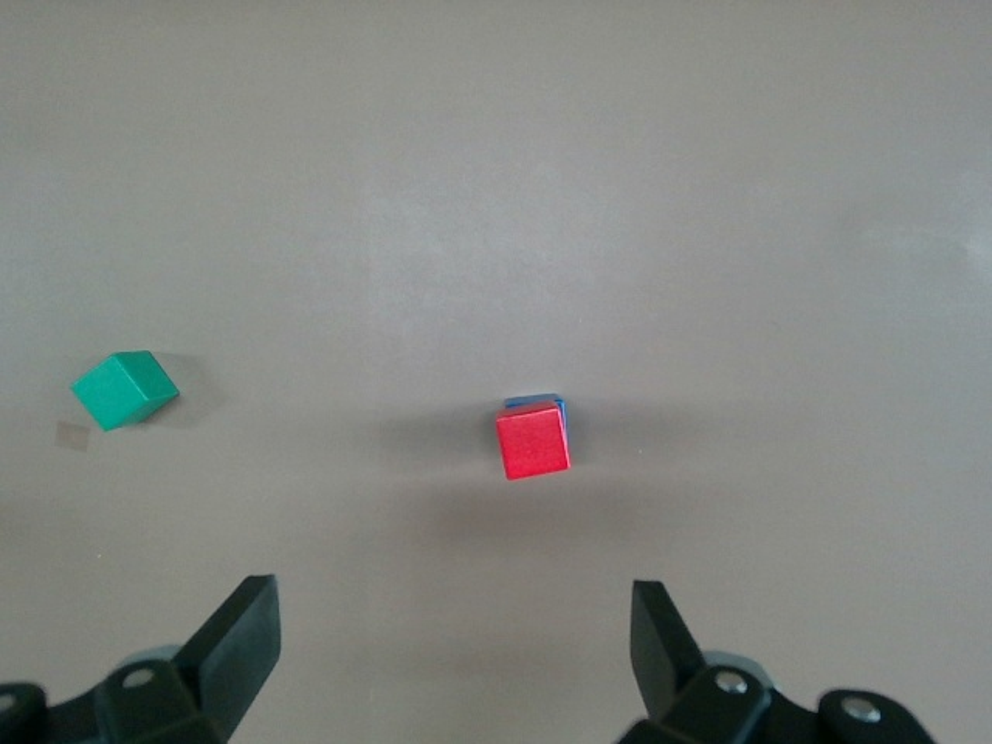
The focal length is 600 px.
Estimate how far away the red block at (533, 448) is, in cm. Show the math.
True span ≈ 5.3 cm
Edges: (525, 406), (539, 474)
Apparent span = √((539 - 525)² + (474 - 406)²) = 69 px
Depth = focal length × true span / apparent span = 600 × 5.3 / 69 = 46.1 cm
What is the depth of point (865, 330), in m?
0.544
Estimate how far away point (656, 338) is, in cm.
54.4
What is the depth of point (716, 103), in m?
0.526
